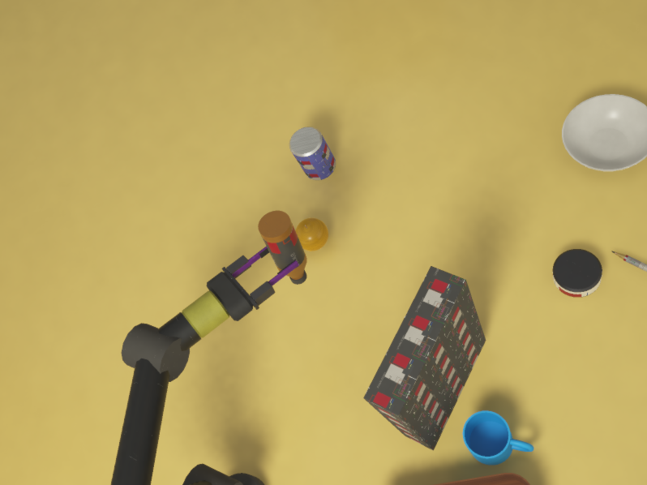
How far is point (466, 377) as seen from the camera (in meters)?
1.289

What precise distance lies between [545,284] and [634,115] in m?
0.384

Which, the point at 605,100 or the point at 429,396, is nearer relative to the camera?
the point at 429,396

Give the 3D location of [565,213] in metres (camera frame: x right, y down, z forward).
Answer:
(0.468, -0.056, 1.378)

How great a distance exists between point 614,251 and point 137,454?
35.48 inches

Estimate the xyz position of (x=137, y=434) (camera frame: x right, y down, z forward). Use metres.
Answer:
(-0.274, 0.283, 1.050)

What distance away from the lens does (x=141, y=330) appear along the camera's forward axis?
3.753 feet

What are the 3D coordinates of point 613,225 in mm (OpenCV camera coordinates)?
(545, -33, 1341)

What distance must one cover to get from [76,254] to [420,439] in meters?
0.957

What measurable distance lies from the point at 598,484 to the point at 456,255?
48.2 centimetres

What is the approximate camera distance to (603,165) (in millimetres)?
1385

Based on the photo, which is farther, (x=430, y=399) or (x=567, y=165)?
(x=567, y=165)

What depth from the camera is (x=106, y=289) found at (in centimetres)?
162.6

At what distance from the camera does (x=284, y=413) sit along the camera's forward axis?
1.379m

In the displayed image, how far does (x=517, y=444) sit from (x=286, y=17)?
1186 millimetres

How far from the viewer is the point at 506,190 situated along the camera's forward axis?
1.435 meters

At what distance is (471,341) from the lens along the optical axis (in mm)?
1222

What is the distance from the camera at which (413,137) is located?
1552 mm

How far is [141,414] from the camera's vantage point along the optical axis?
3.501 ft

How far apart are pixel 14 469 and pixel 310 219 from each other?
0.819m
